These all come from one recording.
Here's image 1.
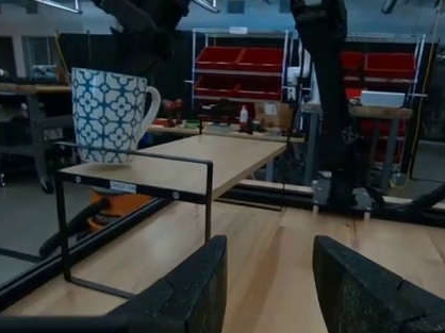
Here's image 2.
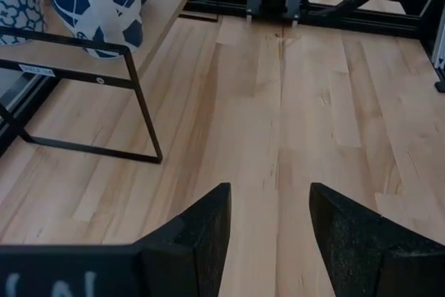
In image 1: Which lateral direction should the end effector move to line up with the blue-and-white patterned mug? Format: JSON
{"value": "left"}

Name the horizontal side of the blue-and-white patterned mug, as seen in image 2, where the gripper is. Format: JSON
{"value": "right"}

